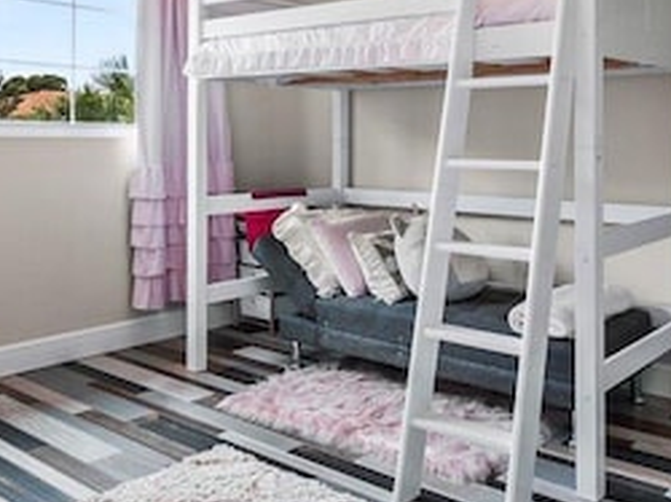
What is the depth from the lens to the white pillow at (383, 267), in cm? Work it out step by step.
Edge pixels: (369, 232), (389, 304)
Real size parallel to the image plane ≈ 31.8 cm
Size in pixels = √((389 - 369)² + (304 - 232)²) = 75 px
Focal length ≈ 790 px
Depth = focal length × real size / size in pixels = 790 × 31.8 / 75 = 335.0 cm
